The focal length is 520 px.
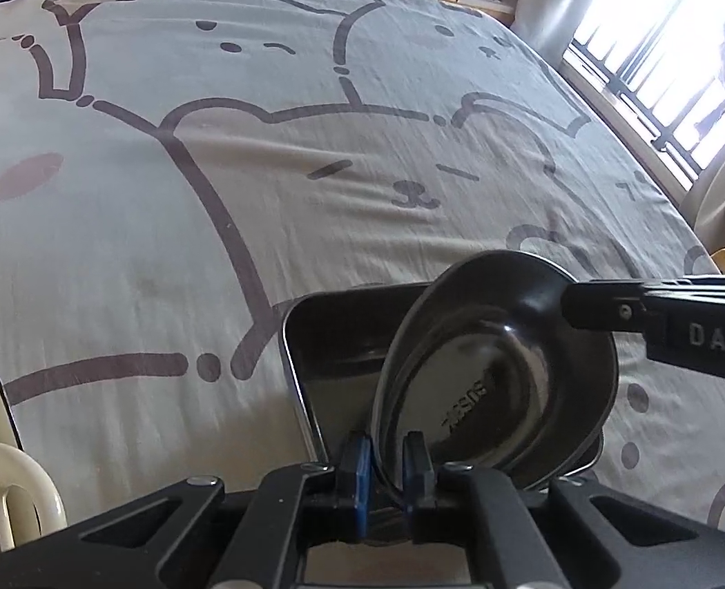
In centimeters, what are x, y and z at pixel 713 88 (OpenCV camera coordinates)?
(162.9, -100.4, 187.6)

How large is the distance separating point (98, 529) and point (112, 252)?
8.42 inches

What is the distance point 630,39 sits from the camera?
2274 mm

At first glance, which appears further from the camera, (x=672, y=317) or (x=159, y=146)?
(x=159, y=146)

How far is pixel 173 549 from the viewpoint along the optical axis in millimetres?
66

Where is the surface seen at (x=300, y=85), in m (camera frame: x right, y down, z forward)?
(-0.051, -0.168, 0.389)

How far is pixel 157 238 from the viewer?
0.267 metres

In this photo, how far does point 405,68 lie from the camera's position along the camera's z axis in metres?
0.453

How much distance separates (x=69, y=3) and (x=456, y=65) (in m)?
0.397

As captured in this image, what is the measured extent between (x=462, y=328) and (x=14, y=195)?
264 millimetres

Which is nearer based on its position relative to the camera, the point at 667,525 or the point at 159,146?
the point at 667,525

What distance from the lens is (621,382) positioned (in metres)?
0.305

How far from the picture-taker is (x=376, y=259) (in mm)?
302

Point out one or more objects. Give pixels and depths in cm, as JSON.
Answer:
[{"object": "counter", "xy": [266, 151], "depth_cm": 33.1}, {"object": "round metal bowl", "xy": [500, 372], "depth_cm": 19.8}, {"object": "dark rectangular tray", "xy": [314, 351], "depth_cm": 20.0}]

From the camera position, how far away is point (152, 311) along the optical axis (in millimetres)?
242

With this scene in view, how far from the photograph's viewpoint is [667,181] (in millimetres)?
2113

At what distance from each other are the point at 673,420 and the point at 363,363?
0.240 m

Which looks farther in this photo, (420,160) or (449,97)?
(449,97)
